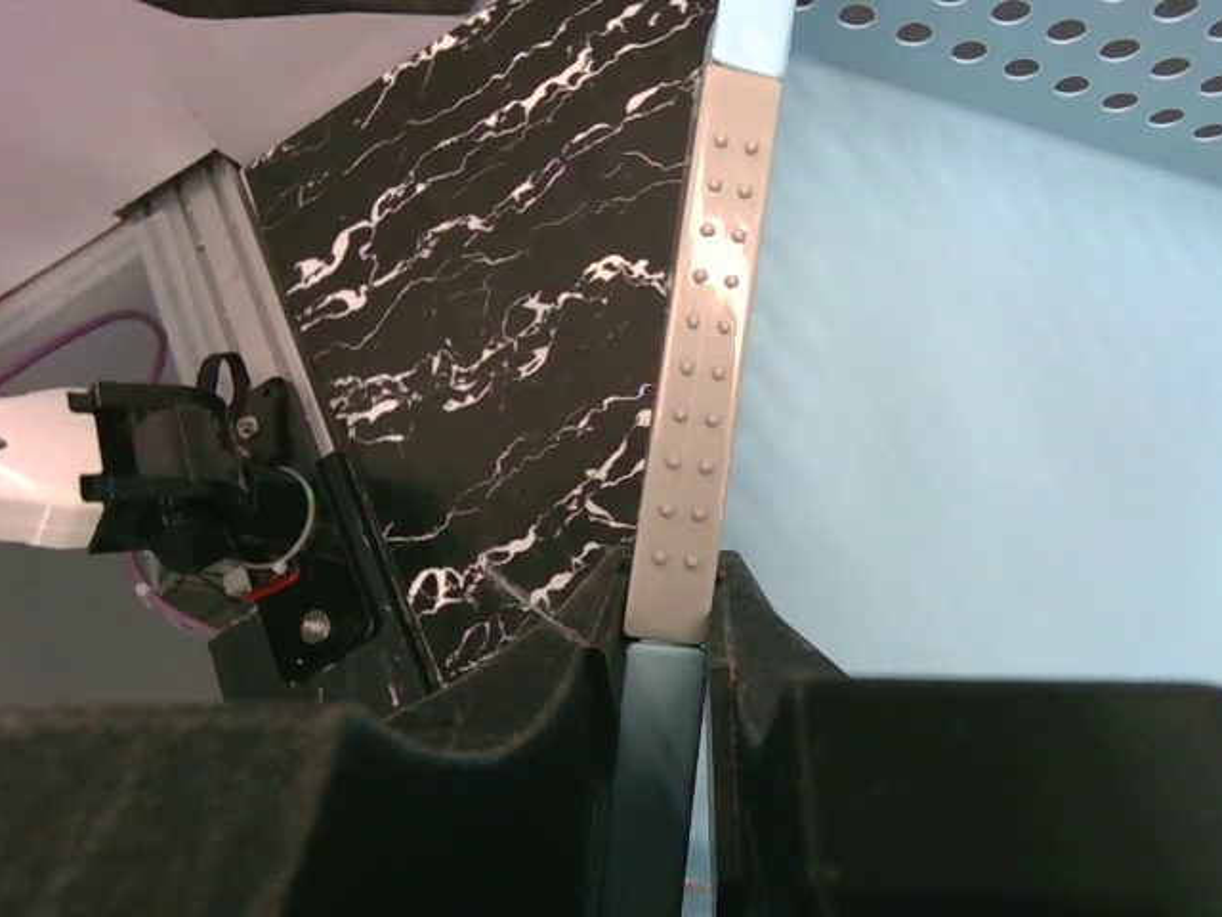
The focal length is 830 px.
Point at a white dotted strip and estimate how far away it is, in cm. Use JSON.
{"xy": [720, 224], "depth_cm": 11.6}
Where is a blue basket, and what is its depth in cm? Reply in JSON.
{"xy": [1131, 453], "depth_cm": 21.5}
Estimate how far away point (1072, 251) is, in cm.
21.2
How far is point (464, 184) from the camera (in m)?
0.572
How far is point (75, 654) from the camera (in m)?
0.546
